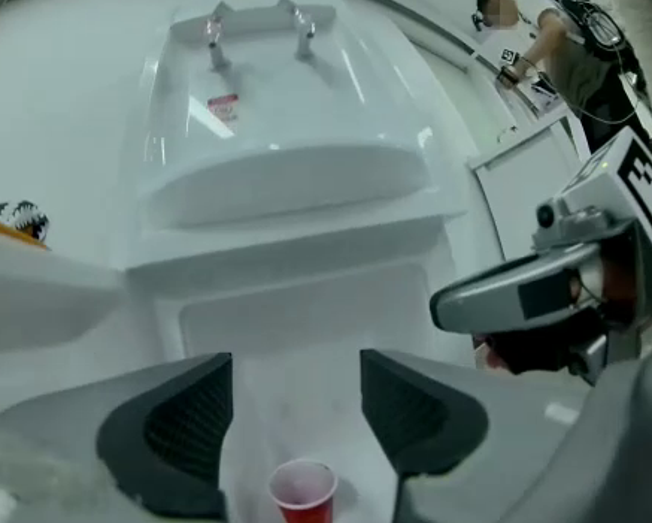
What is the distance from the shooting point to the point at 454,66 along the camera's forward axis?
199.1 cm

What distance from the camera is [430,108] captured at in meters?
0.98

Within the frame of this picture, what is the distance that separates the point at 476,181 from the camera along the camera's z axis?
3.313 ft

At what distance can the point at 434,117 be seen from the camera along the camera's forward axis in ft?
3.17

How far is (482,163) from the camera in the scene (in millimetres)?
984

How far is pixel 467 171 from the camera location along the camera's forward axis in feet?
3.22

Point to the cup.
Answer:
(303, 501)

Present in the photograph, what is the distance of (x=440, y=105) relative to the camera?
1.06 meters
